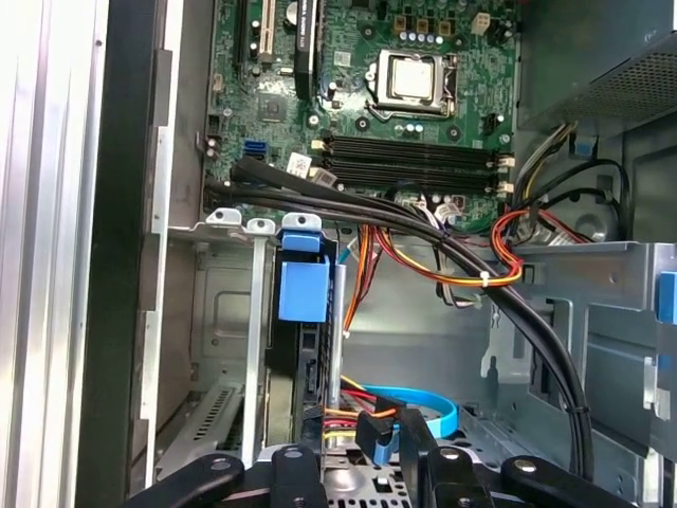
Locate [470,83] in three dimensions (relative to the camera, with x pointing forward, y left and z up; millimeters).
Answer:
(341, -108, 145)

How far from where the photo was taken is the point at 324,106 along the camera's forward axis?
329 millimetres

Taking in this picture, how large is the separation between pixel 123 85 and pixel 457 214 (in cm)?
24.1

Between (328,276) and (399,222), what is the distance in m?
0.095

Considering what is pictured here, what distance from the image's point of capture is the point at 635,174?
349 mm

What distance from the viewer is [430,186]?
0.330 m

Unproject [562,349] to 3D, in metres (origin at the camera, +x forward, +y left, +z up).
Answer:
(0.231, -0.124, -0.050)

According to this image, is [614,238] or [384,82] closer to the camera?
[384,82]

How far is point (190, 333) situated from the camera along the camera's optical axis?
324mm

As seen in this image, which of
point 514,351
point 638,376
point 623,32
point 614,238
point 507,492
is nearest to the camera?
point 507,492

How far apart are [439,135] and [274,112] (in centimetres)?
13.3

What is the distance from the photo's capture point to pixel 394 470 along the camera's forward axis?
0.749 feet

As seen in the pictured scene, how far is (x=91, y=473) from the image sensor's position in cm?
16.1

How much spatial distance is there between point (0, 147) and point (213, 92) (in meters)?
0.172

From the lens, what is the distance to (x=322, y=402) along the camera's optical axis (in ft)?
0.622

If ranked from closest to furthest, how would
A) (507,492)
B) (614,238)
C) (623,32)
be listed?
(507,492), (623,32), (614,238)

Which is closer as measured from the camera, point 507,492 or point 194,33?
point 507,492

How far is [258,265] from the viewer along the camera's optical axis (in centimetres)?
18.8

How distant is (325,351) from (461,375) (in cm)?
20.1

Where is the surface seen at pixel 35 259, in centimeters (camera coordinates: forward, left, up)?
(32.4, 23.8, 0.0)

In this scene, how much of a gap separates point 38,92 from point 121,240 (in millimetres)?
256

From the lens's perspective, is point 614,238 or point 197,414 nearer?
point 197,414

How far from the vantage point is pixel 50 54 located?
0.329 metres
